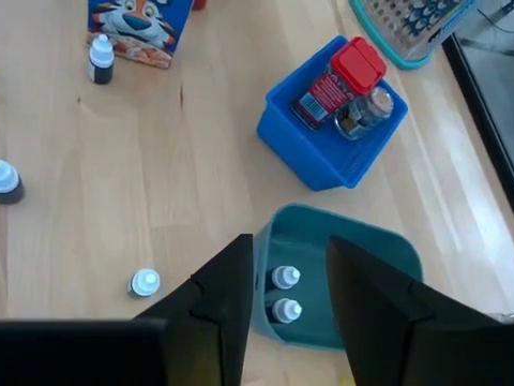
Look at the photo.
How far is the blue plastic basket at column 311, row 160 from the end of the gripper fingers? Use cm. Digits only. 21.8
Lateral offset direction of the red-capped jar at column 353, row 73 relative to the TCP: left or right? right
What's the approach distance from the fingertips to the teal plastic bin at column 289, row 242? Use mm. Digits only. 189
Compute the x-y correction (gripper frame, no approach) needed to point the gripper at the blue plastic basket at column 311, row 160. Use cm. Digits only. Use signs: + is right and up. (3.5, -2.9)
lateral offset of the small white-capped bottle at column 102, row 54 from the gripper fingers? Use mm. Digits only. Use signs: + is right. -135
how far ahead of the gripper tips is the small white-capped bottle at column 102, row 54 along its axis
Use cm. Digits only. 19.6
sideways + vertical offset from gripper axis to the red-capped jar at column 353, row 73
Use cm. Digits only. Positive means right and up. (7.5, 4.5)
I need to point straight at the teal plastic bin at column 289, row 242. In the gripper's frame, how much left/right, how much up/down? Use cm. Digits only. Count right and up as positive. (1.5, -10.1)
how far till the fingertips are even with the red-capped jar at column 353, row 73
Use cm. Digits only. 24.5
